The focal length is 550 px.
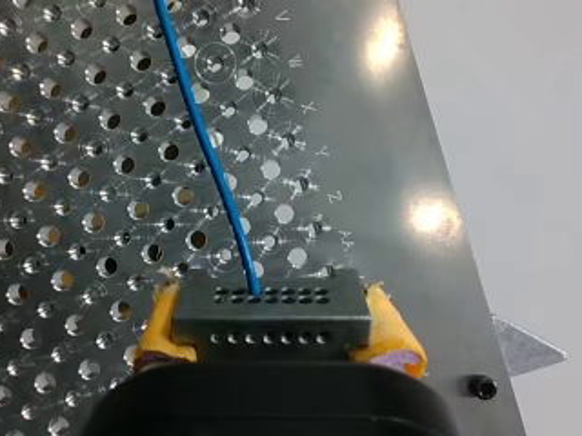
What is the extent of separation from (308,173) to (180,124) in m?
0.06

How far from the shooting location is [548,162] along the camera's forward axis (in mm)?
251

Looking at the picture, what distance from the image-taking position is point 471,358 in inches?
9.40

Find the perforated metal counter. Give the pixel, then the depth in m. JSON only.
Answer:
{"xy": [11, 182], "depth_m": 0.230}

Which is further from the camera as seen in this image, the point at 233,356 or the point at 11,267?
the point at 11,267

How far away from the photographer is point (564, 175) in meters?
0.25

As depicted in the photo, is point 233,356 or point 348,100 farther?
point 348,100

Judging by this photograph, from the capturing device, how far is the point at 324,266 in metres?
0.24

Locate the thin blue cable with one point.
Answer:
(210, 158)

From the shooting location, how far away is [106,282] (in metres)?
0.23

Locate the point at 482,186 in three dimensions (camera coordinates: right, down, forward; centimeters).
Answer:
(8.5, -1.4, 25.0)

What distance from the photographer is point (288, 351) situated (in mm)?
111

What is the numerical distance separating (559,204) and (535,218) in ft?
0.04

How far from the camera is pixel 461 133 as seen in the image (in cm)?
24.8

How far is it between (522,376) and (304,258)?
0.12 metres

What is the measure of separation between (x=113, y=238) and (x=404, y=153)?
13.0 centimetres

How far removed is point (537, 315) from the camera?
0.26 meters

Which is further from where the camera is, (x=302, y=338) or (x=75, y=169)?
(x=75, y=169)

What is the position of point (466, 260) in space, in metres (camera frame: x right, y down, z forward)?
(0.075, 0.018, 0.239)
